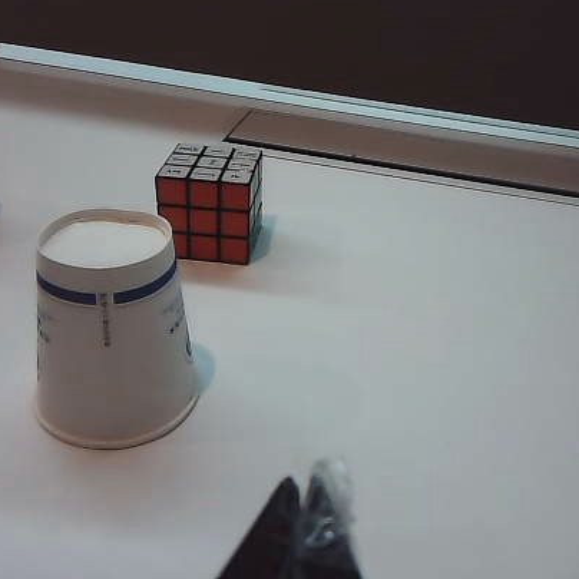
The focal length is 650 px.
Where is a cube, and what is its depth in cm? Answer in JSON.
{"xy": [207, 184], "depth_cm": 39.7}
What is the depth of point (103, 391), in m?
0.28
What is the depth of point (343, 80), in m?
0.69
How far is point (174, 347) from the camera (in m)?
0.29
